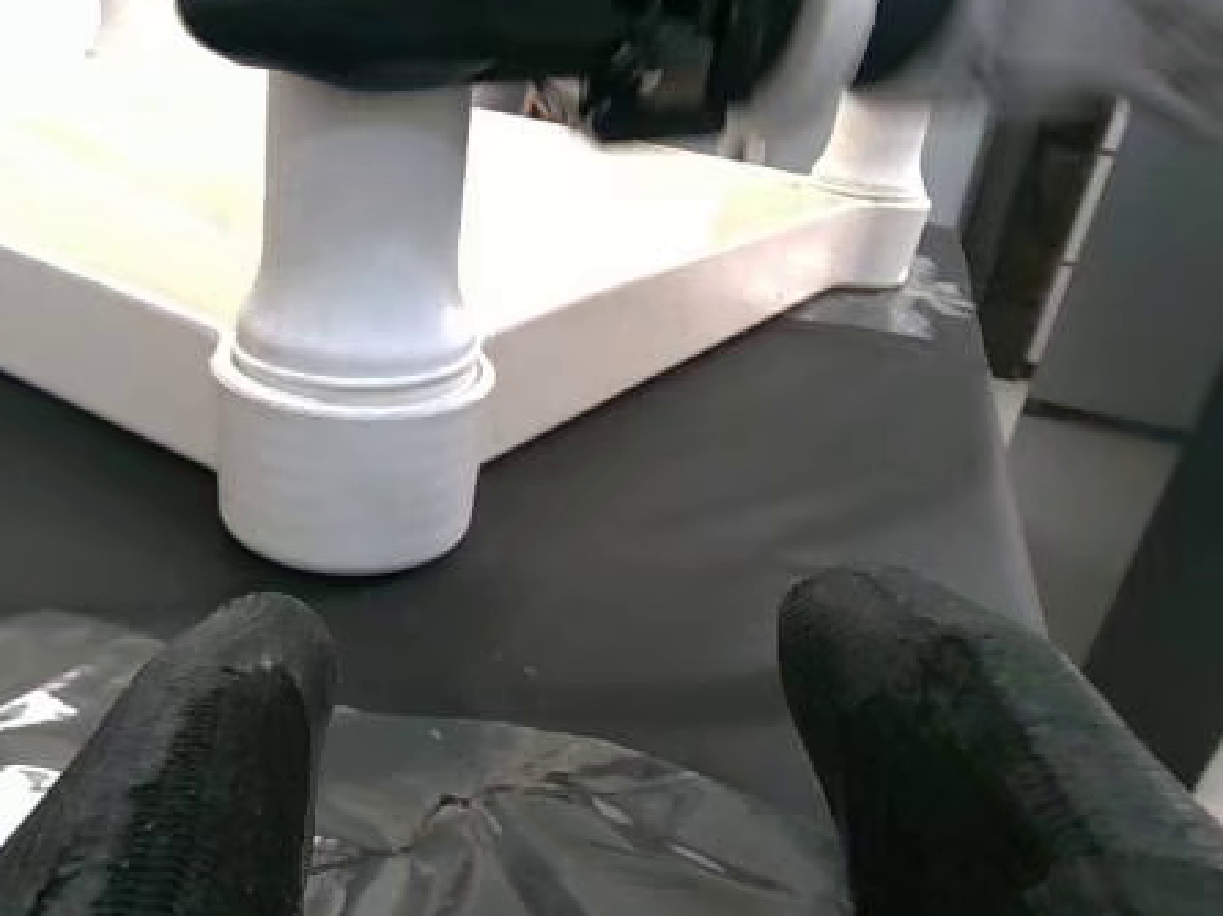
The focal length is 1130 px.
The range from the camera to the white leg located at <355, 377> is 0.209 meters.
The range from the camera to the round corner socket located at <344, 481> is 0.219 meters.
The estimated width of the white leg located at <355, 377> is 0.047 meters.
